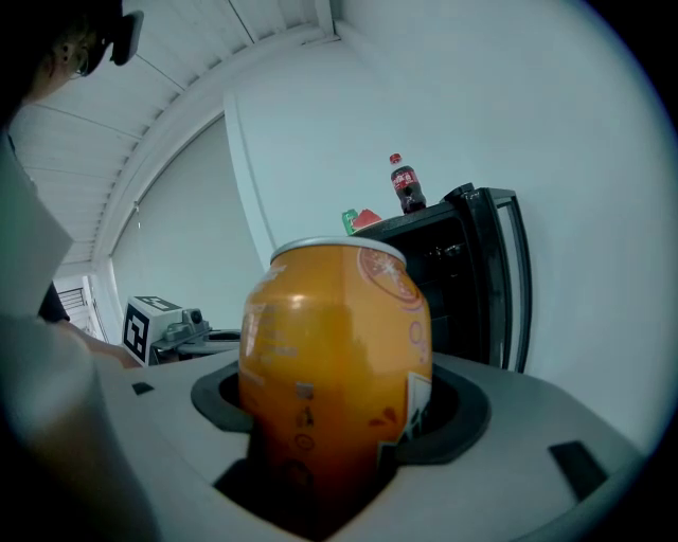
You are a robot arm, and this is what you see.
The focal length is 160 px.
From the lens, the surface at (235, 169) is about 0.780 m away.
The camera is separated from the can near (334, 361) by 0.057 m.
From the viewpoint, the surface at (364, 138) is farther than the surface at (416, 376) by approximately 0.604 m.
From the can near (334, 361) to the surface at (394, 173) it is 0.433 m.
In this image, the depth of the surface at (468, 194) is roughly 0.234 m.
The range from the camera to the surface at (299, 251) is 0.079 m.
